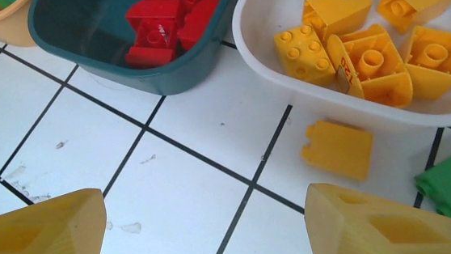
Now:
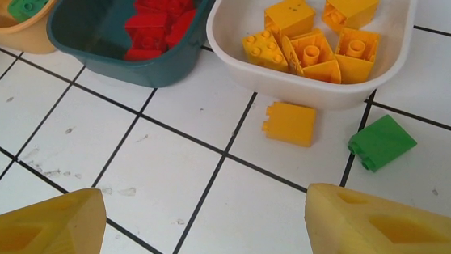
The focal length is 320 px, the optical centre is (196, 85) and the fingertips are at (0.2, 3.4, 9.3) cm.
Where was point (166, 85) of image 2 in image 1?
[177, 92]
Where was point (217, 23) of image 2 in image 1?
[246, 16]
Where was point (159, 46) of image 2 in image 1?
[169, 43]
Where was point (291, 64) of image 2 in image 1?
[341, 72]
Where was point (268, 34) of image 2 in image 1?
[309, 30]
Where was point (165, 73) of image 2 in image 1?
[177, 79]
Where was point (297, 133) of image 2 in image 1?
[347, 164]
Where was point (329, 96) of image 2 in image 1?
[391, 124]
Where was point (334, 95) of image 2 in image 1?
[398, 124]
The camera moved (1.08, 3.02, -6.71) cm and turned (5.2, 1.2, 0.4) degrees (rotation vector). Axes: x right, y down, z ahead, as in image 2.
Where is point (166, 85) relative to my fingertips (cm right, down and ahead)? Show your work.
Match in image 1: (177, 92)
Lens distortion: small
Without the rotation = (177, 92) rotated by (-5.2, -1.2, -0.4) degrees = (170, 121)
Disparity in y = 121 − 85 = 36 px
Pixels from centre = 121 − 85 = 36 px
Depth = (focal length × move down − pixels from centre × move ahead) / disparity = (320 × 3.02 − 36 × (-6.71)) / 36 = (966.4 − (-241.56)) / 36 = 1207.96 / 36 = 33.6 cm
Right of the camera = (x − centre x) × depth / focal length = (166 − 196) × 33.6 / 320 = -3.1 cm
Down from the camera = (y − centre y) × depth / focal length = (85 − 85) × 33.6 / 320 = 0.0 cm
From the fingertips = (right, down, depth) − fingertips = (-3.1, 0.0, 33.6) − (0.2, 3.4, 9.3) = (-3.3, -3.4, 24.3) cm
Between the fingers? no
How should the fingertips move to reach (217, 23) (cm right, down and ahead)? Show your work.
Match in image 1: (246, 16)
Lens distortion: small
Without the rotation = (246, 16) rotated by (-5.2, -1.2, -0.4) degrees = (238, 46)
Disparity in y = 46 − 23 = 23 px
Pixels from centre = 46 − 85 = -39 px
Depth = (focal length × move down − pixels from centre × move ahead) / disparity = (320 × 3.02 − (-39) × (-6.71)) / 23 = (966.4 − 261.69) / 23 = 704.71 / 23 = 30.6 cm
Right of the camera = (x − centre x) × depth / focal length = (217 − 196) × 30.6 / 320 = 2.0 cm
Down from the camera = (y − centre y) × depth / focal length = (23 − 85) × 30.6 / 320 = -5.9 cm
From the fingertips = (right, down, depth) − fingertips = (2.0, -5.9, 30.6) − (0.2, 3.4, 9.3) = (1.8, -9.3, 21.3) cm
Between the fingers? no
